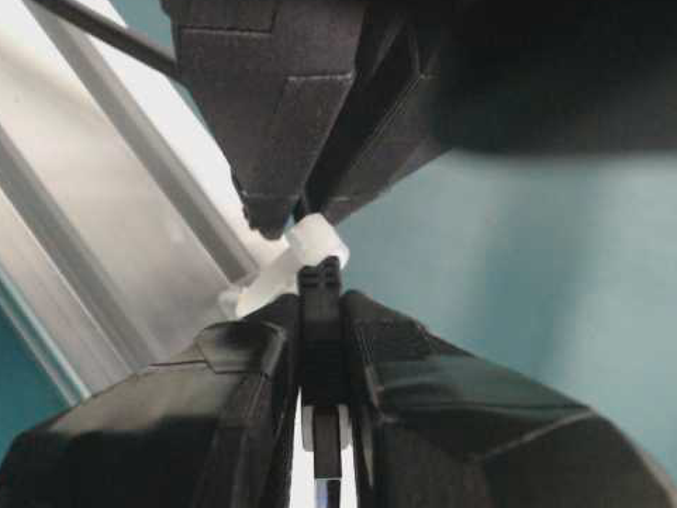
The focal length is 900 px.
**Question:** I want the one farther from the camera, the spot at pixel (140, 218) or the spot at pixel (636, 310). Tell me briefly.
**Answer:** The spot at pixel (636, 310).

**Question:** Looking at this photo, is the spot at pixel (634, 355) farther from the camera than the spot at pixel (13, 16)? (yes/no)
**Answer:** yes

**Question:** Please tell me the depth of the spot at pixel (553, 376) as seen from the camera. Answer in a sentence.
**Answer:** Its depth is about 0.230 meters.

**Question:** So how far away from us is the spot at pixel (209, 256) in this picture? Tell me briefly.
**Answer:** About 0.179 meters from the camera.

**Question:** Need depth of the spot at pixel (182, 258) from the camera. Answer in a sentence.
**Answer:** I'd say 0.178 meters.

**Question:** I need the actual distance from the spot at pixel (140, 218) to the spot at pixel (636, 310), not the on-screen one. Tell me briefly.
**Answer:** Roughly 0.140 meters in a straight line.

